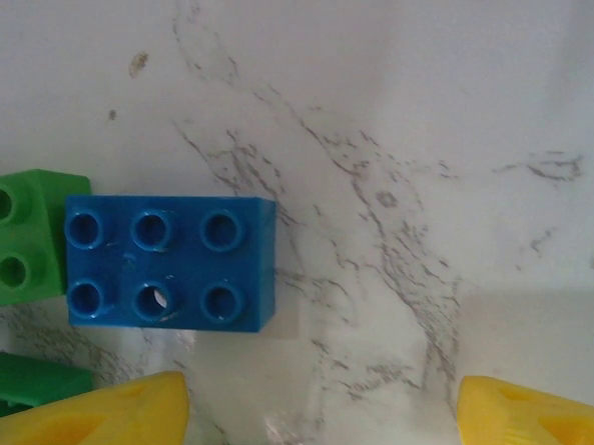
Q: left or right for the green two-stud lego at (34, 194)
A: My answer: left.
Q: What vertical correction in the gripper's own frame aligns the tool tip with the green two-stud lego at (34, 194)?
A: Go 4.3 cm up.
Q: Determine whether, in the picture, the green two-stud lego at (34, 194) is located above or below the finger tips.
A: The green two-stud lego at (34, 194) appears above the finger tips in the picture.
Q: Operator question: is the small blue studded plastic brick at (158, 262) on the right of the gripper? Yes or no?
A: no
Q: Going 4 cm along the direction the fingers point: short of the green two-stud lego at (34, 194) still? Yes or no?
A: no
